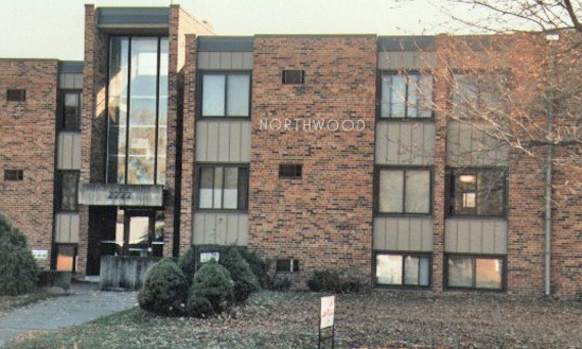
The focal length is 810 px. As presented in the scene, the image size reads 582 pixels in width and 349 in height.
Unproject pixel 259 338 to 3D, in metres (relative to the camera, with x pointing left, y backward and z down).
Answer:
(0.53, -13.39, 2.73)

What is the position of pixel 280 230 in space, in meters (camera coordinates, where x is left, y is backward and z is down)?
(0.31, -23.65, 1.65)

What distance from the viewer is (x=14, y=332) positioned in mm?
14331

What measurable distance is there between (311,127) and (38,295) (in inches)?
351

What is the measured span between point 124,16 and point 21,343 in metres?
14.3

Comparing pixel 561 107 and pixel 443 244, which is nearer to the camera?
pixel 561 107

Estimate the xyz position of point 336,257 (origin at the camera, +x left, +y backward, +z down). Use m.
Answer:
(-1.32, -23.37, 2.39)

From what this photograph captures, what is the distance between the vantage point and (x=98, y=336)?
44.3 ft

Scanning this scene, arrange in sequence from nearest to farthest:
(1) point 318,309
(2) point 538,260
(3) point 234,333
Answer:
(3) point 234,333, (1) point 318,309, (2) point 538,260

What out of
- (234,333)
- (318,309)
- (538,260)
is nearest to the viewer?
(234,333)

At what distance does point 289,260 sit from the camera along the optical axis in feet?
77.1

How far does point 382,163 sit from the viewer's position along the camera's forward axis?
23.5m

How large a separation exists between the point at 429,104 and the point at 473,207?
10566mm

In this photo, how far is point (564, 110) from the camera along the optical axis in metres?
11.5

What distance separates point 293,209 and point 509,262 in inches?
249

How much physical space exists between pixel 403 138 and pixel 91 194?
31.1 ft

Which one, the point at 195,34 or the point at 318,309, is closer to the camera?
the point at 318,309

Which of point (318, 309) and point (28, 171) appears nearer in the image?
point (318, 309)

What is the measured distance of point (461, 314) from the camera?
18.1 m

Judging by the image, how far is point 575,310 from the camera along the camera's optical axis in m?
19.9

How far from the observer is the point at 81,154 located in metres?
25.0

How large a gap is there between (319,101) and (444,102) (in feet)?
19.0

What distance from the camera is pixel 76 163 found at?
26.1 m
